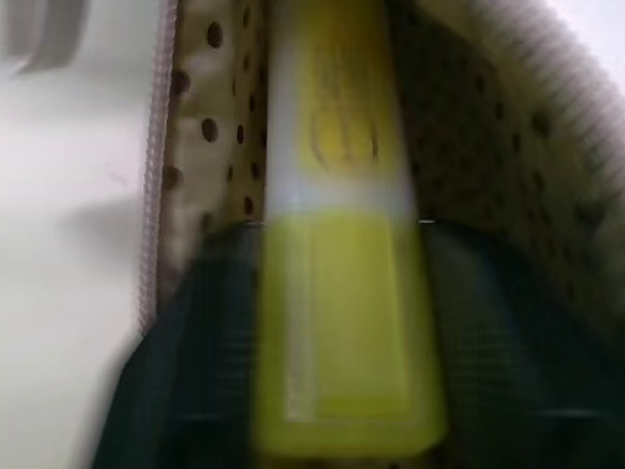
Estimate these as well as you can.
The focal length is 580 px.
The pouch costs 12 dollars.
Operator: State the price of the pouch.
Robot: 12 dollars
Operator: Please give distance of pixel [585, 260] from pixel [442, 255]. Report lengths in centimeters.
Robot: 1.9 cm
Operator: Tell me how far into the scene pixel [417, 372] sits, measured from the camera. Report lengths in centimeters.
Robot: 8.2 cm
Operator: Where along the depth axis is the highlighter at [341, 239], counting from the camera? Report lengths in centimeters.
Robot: 8.8 cm
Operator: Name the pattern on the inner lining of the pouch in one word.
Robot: Dotted
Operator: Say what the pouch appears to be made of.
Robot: It appears to be made of fabric.
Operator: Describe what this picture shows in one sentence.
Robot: A blurry close-up shows a yellow-green highlighter held between dark gripper fingers over an open, zippered pouch with a spotted lining.
